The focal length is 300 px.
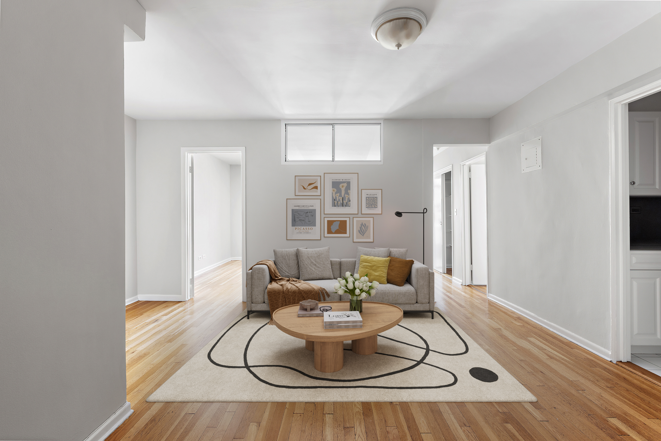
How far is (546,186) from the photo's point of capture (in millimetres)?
3521

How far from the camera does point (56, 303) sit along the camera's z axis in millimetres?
1465

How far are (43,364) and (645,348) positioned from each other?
4621 mm

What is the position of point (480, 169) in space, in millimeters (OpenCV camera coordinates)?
(2776, -944, 5613)

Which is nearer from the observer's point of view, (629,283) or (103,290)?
(103,290)

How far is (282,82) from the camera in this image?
3.45m

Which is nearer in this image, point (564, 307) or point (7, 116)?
point (7, 116)

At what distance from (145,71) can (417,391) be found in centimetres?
388

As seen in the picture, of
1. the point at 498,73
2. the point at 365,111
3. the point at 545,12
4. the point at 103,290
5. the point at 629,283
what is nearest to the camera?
the point at 103,290

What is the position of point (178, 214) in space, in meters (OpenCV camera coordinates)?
(-2.36, -0.09, 4.70)

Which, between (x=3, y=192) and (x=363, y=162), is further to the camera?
(x=363, y=162)

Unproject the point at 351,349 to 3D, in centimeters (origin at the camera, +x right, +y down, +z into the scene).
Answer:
(20, 122, 287)

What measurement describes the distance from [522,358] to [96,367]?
3.23 meters

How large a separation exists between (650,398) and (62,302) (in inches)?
145

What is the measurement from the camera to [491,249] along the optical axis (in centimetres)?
475

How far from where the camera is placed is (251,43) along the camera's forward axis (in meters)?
2.65

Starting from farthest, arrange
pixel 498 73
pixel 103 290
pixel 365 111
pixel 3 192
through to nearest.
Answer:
pixel 365 111, pixel 498 73, pixel 103 290, pixel 3 192

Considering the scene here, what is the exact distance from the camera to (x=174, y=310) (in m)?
4.21

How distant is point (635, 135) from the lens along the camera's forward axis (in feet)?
9.72

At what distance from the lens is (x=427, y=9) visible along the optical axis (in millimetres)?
2207

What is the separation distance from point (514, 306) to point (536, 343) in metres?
1.15

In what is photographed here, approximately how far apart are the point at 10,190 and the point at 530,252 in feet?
15.3

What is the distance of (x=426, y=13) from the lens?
2252 millimetres
